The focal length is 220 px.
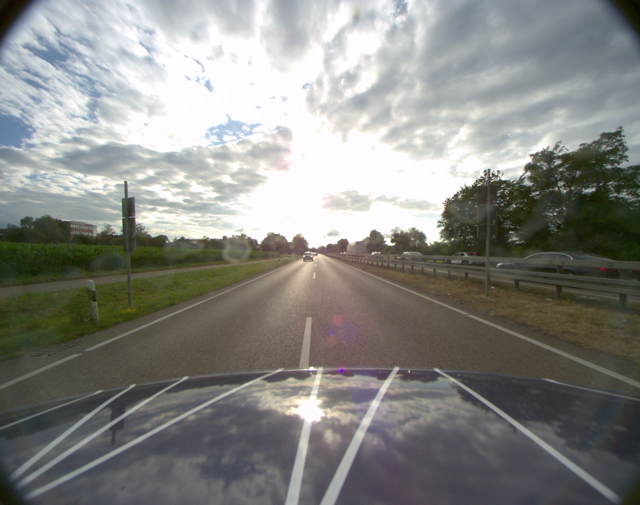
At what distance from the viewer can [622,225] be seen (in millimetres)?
15957

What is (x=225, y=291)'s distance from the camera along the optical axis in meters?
10.1

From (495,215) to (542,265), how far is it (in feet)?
6.81

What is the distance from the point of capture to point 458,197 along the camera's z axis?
92.7 feet

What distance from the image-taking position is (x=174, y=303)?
7816mm

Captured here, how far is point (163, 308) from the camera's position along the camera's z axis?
7027 mm

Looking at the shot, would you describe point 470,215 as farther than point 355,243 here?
No

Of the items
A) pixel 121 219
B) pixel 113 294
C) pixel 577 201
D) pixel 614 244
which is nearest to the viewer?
pixel 121 219

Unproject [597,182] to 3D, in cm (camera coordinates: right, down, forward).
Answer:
(1874, -490, 1528)

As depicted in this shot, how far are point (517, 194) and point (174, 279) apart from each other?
32.1 m

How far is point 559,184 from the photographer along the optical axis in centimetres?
1733

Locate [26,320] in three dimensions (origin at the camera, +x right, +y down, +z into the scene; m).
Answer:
(-8.17, 1.81, 6.23)

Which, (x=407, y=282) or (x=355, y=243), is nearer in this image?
(x=407, y=282)

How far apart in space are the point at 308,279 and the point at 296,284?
172 cm

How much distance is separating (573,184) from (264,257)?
51934 mm

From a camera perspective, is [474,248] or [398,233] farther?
[398,233]

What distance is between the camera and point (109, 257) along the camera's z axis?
14.9 metres

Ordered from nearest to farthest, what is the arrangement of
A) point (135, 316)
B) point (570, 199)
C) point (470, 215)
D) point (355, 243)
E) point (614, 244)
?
point (135, 316)
point (614, 244)
point (570, 199)
point (470, 215)
point (355, 243)

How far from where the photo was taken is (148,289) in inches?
425

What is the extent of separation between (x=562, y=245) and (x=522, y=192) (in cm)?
521

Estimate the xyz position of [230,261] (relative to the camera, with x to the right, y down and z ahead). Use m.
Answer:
(-13.25, 0.94, 32.73)

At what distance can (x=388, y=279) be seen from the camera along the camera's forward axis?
1265cm

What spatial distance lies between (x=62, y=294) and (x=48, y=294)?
1153 mm
